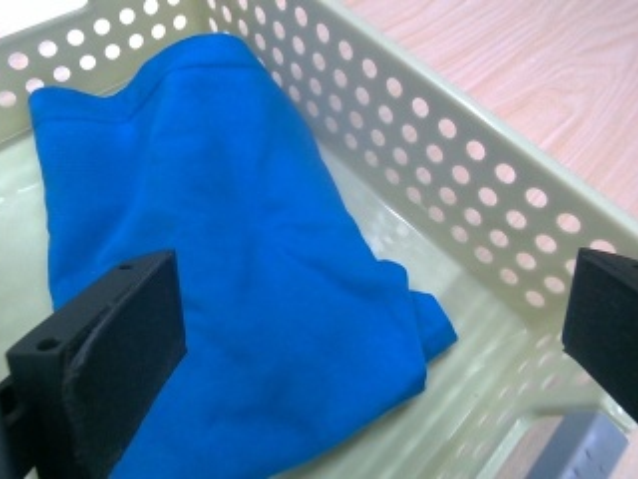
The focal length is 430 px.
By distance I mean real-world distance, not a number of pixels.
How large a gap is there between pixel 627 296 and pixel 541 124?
24.4cm

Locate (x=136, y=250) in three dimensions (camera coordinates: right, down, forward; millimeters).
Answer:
(-82, 5, 196)

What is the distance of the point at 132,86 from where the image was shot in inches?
9.38

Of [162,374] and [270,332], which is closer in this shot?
[162,374]

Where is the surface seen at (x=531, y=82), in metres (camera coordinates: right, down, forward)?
(0.151, -0.111, 0.302)

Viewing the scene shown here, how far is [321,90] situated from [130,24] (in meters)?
0.118

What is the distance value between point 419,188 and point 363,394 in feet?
0.334

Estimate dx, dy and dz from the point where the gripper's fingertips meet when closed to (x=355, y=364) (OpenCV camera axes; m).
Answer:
(0.002, 0.044, 0.061)

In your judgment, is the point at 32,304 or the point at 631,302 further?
the point at 32,304

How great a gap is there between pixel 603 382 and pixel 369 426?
0.390 feet

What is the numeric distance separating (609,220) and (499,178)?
42mm

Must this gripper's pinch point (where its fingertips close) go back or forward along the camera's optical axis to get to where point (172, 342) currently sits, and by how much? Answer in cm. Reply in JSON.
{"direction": "back", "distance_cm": 2.2}

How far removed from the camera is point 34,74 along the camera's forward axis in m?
0.226

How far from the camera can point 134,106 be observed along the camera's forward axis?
0.764 feet

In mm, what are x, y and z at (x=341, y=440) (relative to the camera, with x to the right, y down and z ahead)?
(9, 76, 163)

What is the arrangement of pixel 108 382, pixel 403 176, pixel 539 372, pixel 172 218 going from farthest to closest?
pixel 403 176
pixel 172 218
pixel 539 372
pixel 108 382

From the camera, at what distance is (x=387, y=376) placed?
17.2 cm

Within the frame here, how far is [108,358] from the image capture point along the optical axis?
0.220ft

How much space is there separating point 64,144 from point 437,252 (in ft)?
0.643

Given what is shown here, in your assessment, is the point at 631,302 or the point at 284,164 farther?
the point at 284,164

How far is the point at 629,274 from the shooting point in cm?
7.7

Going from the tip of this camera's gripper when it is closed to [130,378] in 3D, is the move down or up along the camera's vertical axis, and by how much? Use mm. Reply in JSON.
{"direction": "down", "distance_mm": 17}

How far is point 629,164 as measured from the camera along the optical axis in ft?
0.896

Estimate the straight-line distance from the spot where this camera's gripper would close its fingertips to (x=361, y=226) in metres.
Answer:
0.119

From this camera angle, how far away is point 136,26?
247mm

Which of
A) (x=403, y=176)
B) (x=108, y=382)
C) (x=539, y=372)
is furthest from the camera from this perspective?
(x=403, y=176)

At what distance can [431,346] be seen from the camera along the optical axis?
190 mm
